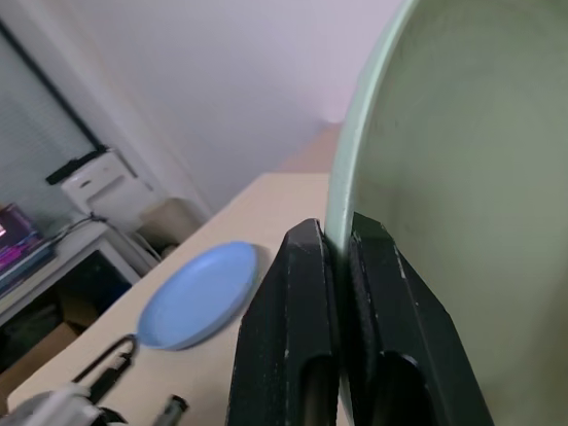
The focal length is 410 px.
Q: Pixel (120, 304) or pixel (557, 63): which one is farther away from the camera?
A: Pixel (120, 304) is deeper.
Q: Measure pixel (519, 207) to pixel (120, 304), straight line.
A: Looks like 71.3 centimetres.
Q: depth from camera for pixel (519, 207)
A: The depth is 15.1 centimetres.
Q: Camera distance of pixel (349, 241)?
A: Around 7.9 centimetres.
